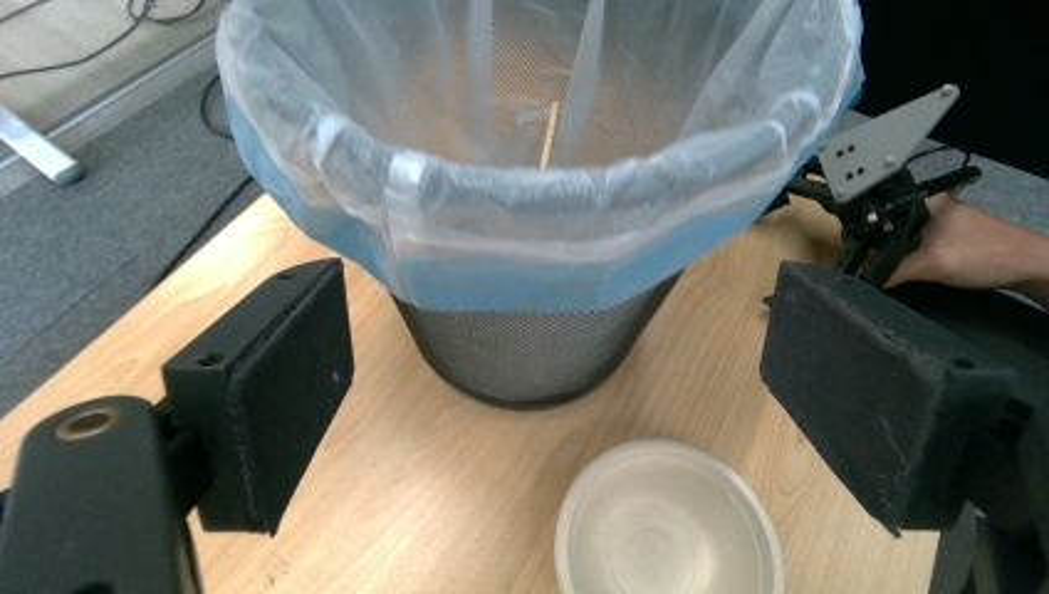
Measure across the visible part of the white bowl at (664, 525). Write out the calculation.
Actual size ~ 12.3 cm
Edges: (560, 517), (765, 517)
Size in the image = 765 - 560 = 205 px
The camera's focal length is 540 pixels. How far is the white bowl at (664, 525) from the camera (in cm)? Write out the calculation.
Depth = focal length * actual size / size in the image = 540 * 12.3 / 205 = 32.4 cm
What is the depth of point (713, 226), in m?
0.186
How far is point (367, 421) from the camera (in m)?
0.394
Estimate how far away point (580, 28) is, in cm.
33.1
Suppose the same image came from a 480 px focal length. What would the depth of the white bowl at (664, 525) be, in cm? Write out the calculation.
Depth = focal length * actual size / size in the image = 480 * 12.3 / 205 = 28.8 cm
